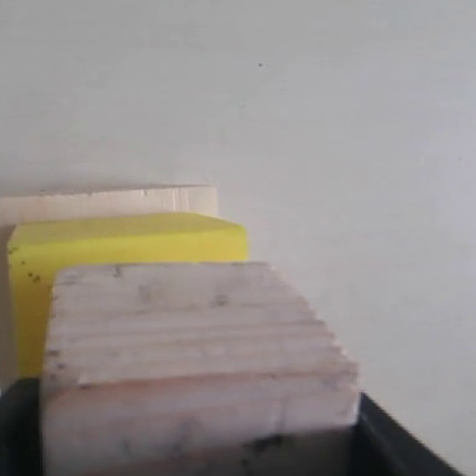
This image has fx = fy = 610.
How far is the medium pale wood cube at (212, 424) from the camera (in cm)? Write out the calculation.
Actual span ≈ 4.8 cm
Edge pixels: (41, 427), (352, 423)
Span in the image = sqrt((352 - 41)^2 + (427 - 423)^2) = 311 px
Distance from the camera = focal length * actual span / span in the image = 610 * 4.8 / 311 = 9.4 cm
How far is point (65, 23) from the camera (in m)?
0.275
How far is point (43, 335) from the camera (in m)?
0.150
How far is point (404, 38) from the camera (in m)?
0.317
